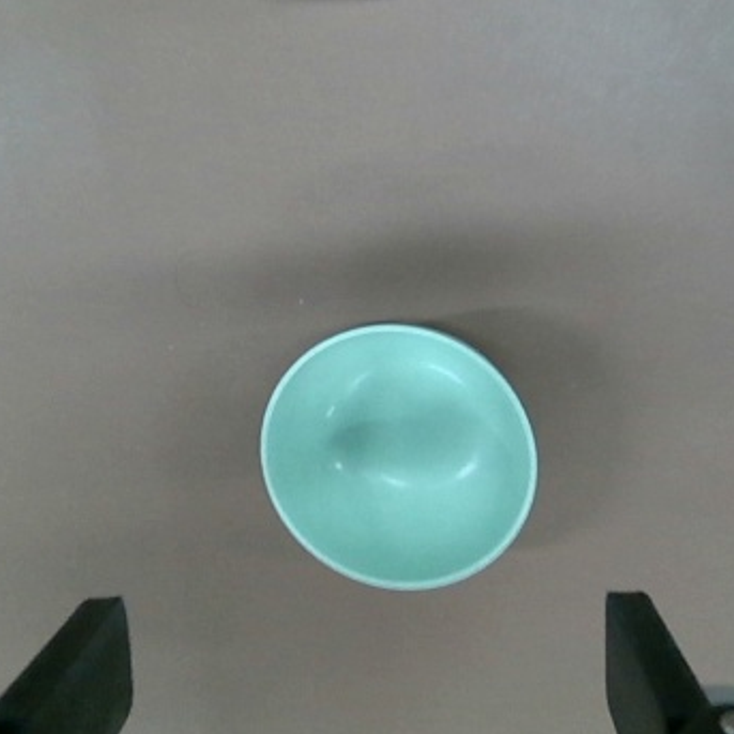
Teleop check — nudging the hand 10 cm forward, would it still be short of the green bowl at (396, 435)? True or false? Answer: true
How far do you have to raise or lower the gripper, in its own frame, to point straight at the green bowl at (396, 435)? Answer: 3.9 cm down
